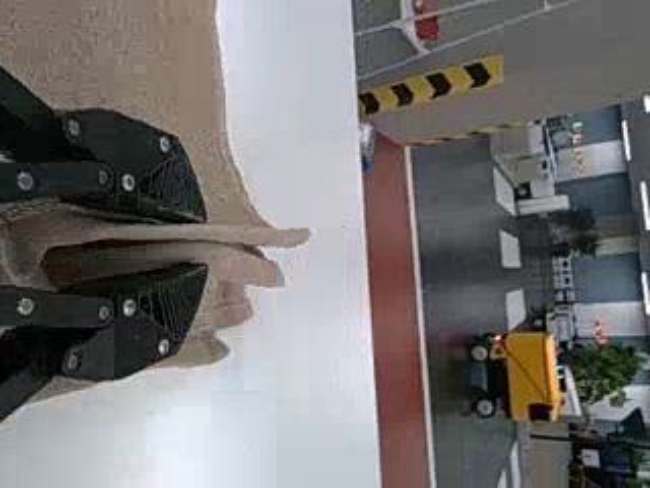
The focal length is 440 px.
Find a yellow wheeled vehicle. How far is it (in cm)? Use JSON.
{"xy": [521, 381], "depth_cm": 384.4}
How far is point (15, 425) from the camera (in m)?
0.199
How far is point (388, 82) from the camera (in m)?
2.226
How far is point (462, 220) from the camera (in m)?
4.616
